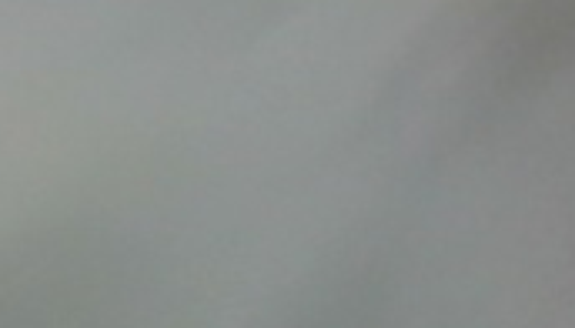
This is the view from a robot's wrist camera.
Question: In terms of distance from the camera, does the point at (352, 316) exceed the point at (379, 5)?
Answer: No

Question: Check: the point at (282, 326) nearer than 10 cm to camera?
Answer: No

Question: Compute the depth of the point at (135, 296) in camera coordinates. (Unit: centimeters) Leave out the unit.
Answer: 20.5

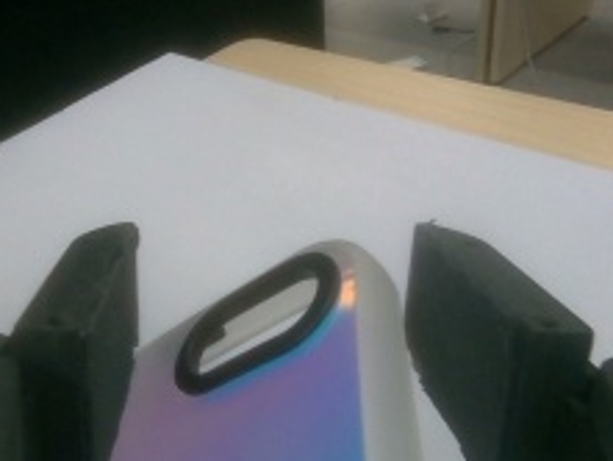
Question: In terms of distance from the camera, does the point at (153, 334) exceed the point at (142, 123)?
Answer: No

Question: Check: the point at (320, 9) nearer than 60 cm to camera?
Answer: No

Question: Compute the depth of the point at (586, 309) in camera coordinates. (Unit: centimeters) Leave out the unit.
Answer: 27.6

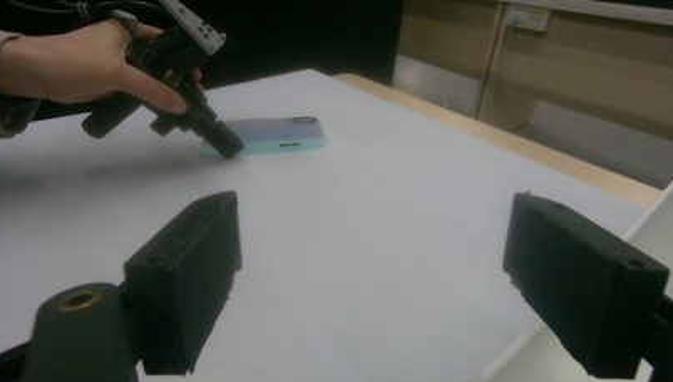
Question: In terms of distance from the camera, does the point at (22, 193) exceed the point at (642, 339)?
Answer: Yes

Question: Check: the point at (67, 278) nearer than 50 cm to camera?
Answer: Yes

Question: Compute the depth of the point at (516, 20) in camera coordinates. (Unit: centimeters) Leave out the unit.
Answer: 151.6

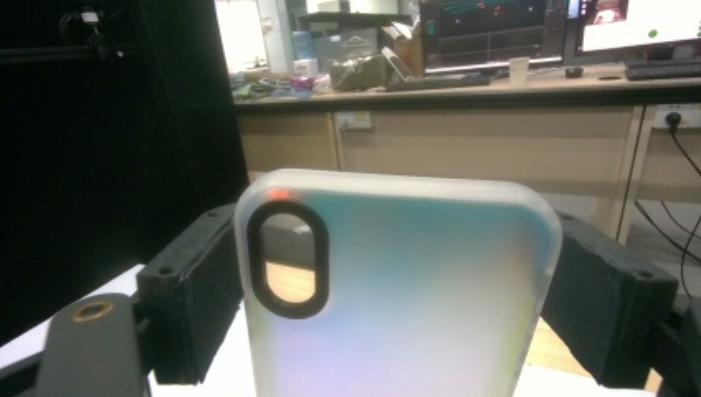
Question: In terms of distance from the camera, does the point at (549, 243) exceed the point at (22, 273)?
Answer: No

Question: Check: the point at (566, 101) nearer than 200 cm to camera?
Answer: Yes

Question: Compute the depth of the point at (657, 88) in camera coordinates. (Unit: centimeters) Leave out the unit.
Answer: 109.8

